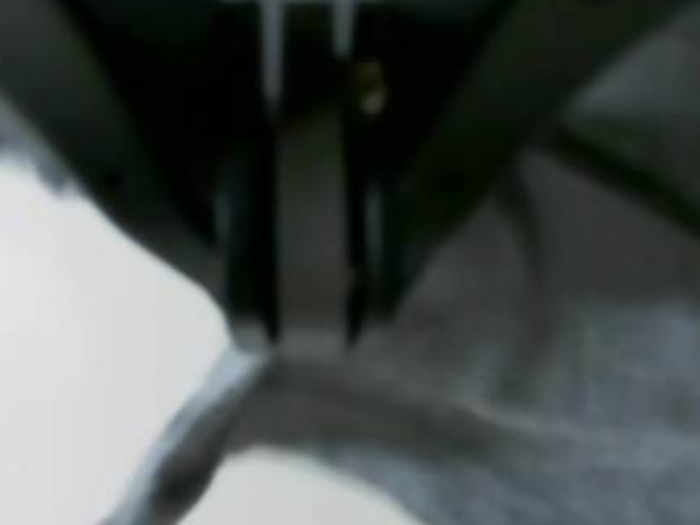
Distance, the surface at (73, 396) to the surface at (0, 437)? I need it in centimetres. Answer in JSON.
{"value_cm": 2.1}
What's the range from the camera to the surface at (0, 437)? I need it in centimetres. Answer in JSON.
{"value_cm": 21.1}
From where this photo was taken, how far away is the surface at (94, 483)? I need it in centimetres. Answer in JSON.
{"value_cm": 21.3}
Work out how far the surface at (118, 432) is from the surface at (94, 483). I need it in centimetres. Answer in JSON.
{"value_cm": 1.4}
